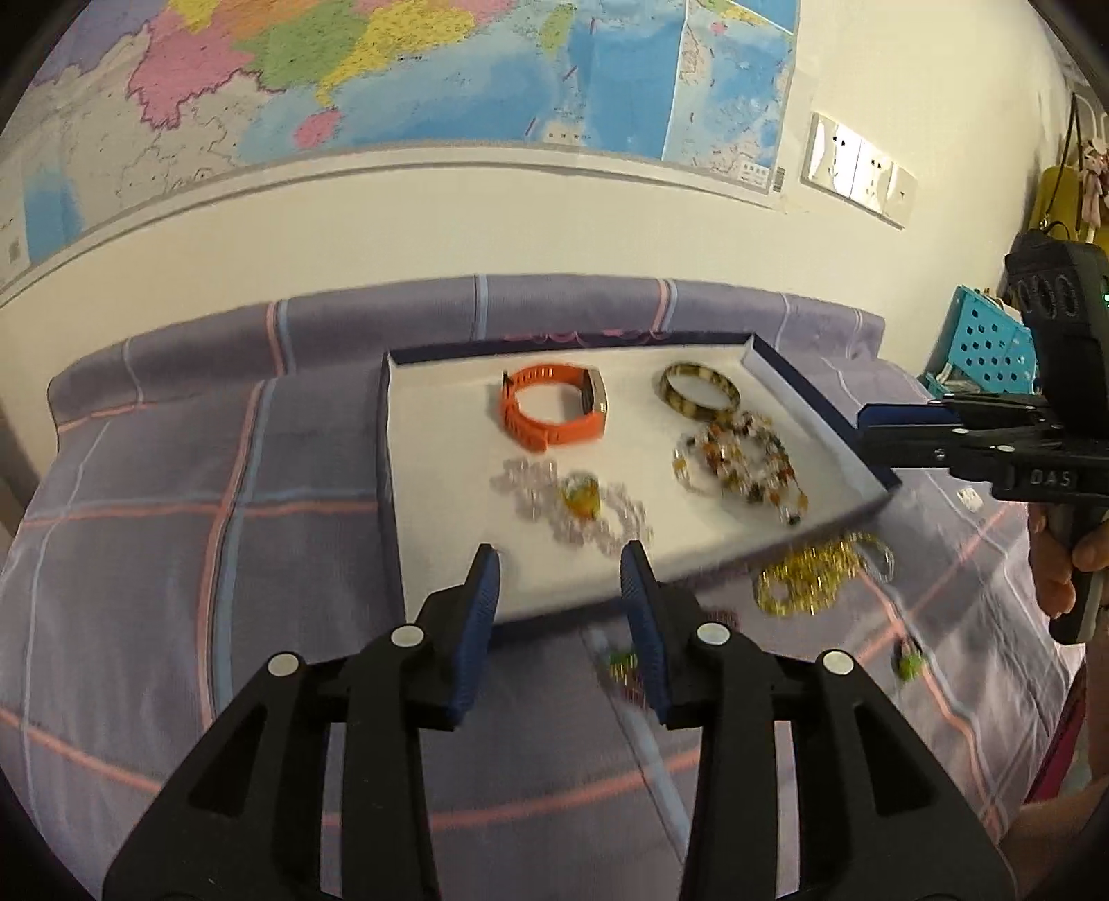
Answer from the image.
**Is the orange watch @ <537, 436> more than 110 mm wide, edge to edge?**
No

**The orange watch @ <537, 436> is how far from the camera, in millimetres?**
230

